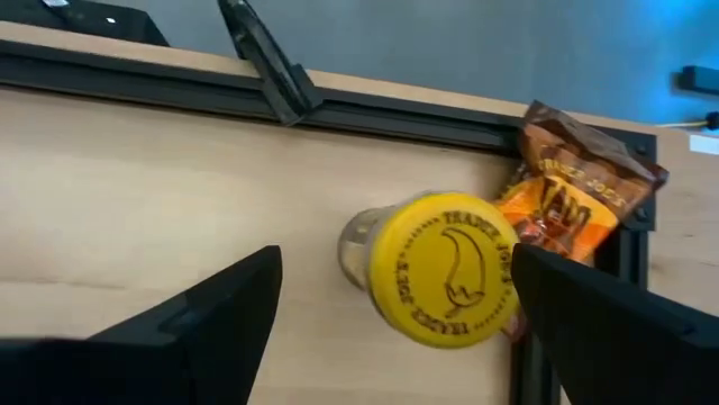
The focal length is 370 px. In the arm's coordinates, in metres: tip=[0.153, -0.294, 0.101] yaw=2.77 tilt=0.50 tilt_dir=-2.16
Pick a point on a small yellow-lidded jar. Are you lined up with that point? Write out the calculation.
Small yellow-lidded jar: at (437, 268)
Where the gripper would land: (392, 261)
Error right in the picture ≈ 0.014 m
Error up in the picture ≈ -0.002 m
Picture right, in the arm's axes = (cos(yaw), sin(yaw)) = (cos(2.77), sin(2.77)) = (-0.932, 0.363)
Picture up, in the arm's axes = (-sin(yaw), cos(yaw)) = (-0.363, -0.932)
Move = error right × picture right + error up × picture up = 0.014 × (-0.932, 0.363) + (-0.002) × (-0.363, -0.932) = (-0.012, 0.007) m
Goal = tip + move = (0.153, -0.294) + (-0.012, 0.007) = (0.141, -0.287) m
Length of the move = √((-0.012)² + 0.007²) = 0.014 m
Lined up (within 0.02 m)? 0.014 < 0.02, so yes
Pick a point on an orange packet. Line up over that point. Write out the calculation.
Orange packet: at (567, 192)
Where the gripper would land: (392, 261)
Error right in the picture ≈ 0.112 m
Error up in the picture ≈ 0.034 m
Picture right, in the arm's axes = (cos(yaw), sin(yaw)) = (cos(2.77), sin(2.77)) = (-0.932, 0.363)
Picture up, in the arm's axes = (-sin(yaw), cos(yaw)) = (-0.363, -0.932)
Move = error right × picture right + error up × picture up = 0.112 × (-0.932, 0.363) + 0.034 × (-0.363, -0.932) = (-0.117, 0.009) m
Goal = tip + move = (0.153, -0.294) + (-0.117, 0.009) = (0.036, -0.285) m
Length of the move = √((-0.117)² + 0.009²) = 0.117 m
Lined up already (within 0.02 m)? 0.117 ≥ 0.02, so no
